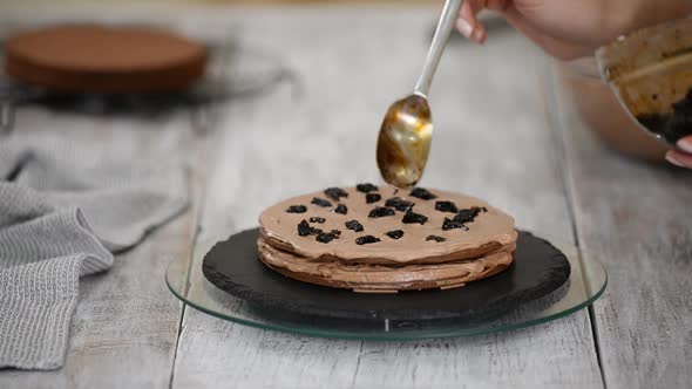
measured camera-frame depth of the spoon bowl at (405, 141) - 117.3 cm
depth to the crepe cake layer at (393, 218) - 116.2 cm
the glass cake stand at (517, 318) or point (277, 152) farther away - point (277, 152)
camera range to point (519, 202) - 148.5 cm
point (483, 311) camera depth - 107.4 cm
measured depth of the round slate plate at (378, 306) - 107.6 cm
